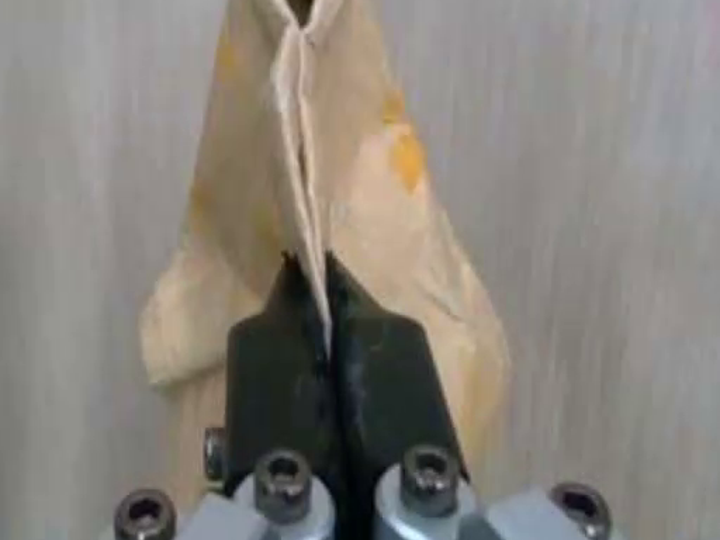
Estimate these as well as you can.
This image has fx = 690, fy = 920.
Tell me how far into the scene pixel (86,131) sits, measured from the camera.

I'd estimate 0.295 m.

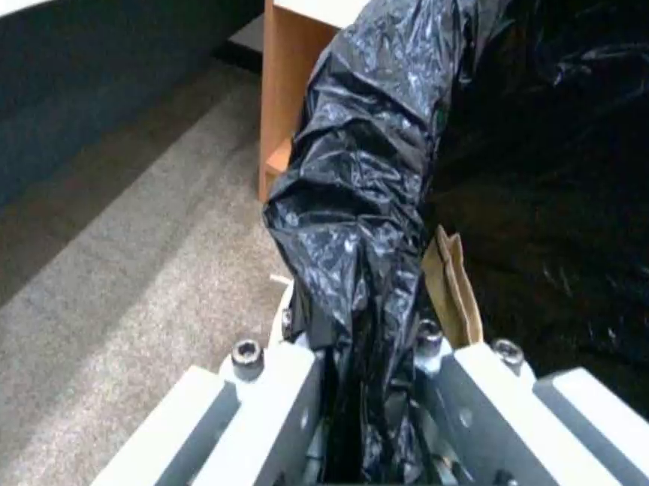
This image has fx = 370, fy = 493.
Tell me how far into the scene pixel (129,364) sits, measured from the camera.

I'd estimate 0.478 m.

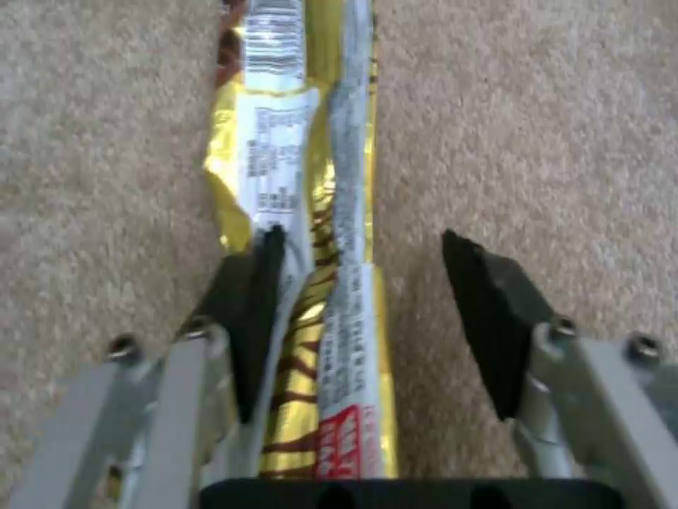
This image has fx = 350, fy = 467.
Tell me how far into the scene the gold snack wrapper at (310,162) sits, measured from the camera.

I'd estimate 0.123 m.

